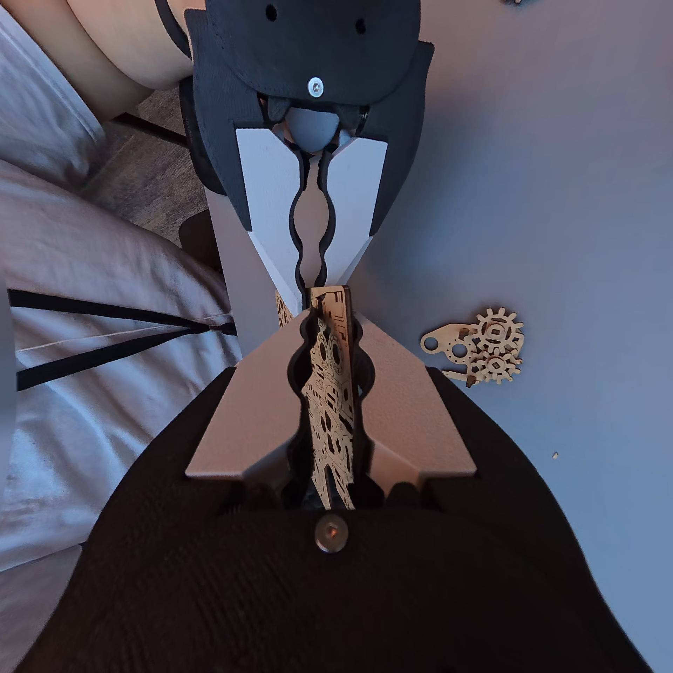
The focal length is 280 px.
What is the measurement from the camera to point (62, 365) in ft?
0.811

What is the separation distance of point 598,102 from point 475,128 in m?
0.056

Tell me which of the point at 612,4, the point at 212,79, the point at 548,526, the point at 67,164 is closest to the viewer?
the point at 548,526

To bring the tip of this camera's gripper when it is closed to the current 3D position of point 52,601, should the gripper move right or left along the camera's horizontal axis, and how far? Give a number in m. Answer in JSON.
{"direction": "left", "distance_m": 0.229}

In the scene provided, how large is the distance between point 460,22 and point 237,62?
0.150 meters

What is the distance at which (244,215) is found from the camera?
0.428 ft

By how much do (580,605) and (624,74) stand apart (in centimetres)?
21.5

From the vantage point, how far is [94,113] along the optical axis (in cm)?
28.4

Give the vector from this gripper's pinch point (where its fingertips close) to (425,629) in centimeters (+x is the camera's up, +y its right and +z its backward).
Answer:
(-5.5, 1.4, 11.3)

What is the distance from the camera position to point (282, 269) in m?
0.147

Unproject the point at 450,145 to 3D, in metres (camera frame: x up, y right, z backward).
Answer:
(0.121, 0.072, -0.178)

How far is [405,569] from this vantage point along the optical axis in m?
0.046

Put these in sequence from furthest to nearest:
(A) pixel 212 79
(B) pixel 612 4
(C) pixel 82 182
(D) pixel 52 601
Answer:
(C) pixel 82 182, (D) pixel 52 601, (B) pixel 612 4, (A) pixel 212 79

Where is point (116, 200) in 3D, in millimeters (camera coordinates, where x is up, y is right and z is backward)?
(841, -1364, -1748)

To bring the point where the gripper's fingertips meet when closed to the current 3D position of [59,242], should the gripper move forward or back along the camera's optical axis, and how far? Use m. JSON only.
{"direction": "forward", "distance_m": 0.109}

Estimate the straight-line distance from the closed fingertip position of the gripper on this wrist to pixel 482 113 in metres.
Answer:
0.148

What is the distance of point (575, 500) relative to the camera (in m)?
0.183

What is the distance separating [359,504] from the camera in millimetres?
132

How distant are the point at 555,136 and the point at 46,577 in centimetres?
48.2

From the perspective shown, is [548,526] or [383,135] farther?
[383,135]

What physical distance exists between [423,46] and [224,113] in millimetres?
79

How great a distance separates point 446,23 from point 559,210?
0.129 metres

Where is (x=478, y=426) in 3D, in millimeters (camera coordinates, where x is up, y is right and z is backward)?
(-24, 38, -75)

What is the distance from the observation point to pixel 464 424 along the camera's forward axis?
0.246 ft

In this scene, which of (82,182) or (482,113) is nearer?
(482,113)

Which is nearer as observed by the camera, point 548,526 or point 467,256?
point 548,526

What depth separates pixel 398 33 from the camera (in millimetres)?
99
